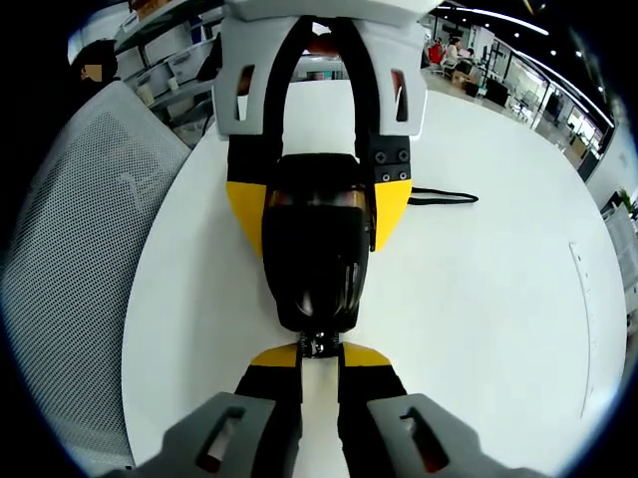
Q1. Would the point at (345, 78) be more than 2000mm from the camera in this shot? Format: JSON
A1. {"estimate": false}

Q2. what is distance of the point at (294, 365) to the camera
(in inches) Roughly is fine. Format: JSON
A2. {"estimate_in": 3}

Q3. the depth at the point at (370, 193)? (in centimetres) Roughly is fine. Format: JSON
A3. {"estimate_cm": 10}

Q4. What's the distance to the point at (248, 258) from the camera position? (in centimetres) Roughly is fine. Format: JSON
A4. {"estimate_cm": 16}

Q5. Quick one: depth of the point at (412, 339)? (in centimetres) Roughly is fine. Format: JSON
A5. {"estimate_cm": 12}

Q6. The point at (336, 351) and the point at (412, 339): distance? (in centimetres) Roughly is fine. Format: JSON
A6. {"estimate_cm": 5}

